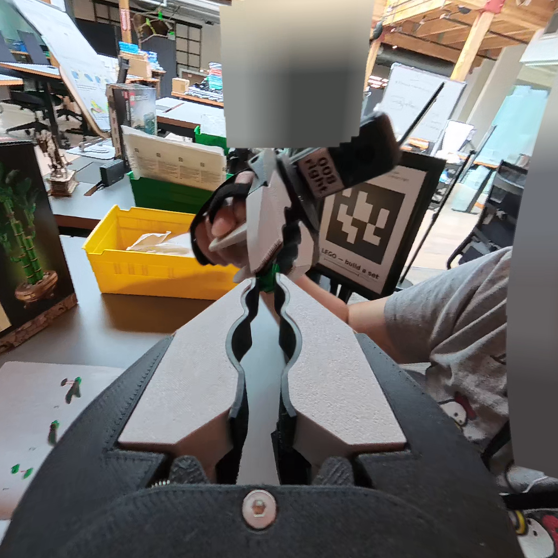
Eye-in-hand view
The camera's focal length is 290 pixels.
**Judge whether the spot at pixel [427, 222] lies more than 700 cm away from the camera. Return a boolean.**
False

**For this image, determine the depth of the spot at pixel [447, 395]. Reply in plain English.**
It's 34.6 cm away.

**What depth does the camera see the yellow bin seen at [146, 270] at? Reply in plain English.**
Roughly 53.5 cm.

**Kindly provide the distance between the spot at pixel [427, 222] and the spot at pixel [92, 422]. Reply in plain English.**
Close to 377.6 cm.

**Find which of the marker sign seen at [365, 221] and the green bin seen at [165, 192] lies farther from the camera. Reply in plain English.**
Probably the green bin.

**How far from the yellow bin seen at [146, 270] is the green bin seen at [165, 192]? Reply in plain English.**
approx 36.7 cm

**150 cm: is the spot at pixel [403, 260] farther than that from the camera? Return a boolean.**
False

